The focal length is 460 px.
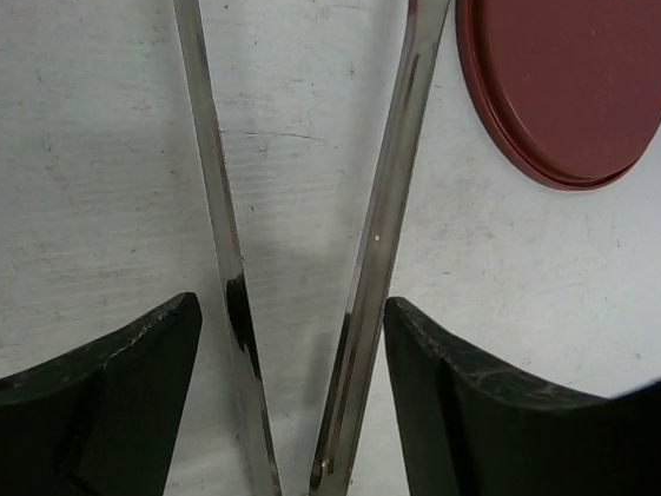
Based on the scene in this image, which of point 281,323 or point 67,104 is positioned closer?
point 67,104

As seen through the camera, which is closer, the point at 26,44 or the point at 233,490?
the point at 26,44

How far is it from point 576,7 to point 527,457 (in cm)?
22.4

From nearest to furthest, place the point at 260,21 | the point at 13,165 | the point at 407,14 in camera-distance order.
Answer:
the point at 13,165 → the point at 260,21 → the point at 407,14

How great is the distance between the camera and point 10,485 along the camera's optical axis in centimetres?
5.8

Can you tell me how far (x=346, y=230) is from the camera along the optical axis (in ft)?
0.58

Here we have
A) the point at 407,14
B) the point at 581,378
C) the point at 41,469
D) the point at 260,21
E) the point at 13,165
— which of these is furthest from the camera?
the point at 581,378

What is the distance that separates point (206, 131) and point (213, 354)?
74 mm

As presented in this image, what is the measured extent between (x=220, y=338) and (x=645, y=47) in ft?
0.81

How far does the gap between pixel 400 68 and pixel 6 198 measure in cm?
14.4

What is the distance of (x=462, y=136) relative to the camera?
20.1cm

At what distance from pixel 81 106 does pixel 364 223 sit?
104 mm

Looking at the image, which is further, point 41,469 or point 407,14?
point 407,14

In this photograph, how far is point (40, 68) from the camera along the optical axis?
0.420 feet

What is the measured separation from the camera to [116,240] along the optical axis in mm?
139

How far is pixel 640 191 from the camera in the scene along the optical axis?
260 mm

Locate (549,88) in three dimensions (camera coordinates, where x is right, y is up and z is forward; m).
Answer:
(0.096, 0.070, 0.208)

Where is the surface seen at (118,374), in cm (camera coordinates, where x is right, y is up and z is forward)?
(-4.2, -2.5, 8.8)

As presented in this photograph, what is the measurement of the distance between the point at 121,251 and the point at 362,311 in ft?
0.28

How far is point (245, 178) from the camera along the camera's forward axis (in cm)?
15.7

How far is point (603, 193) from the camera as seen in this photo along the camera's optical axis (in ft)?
0.81

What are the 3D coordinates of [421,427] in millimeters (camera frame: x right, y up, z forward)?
(20, -39, 102)

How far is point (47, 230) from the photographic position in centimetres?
13.0
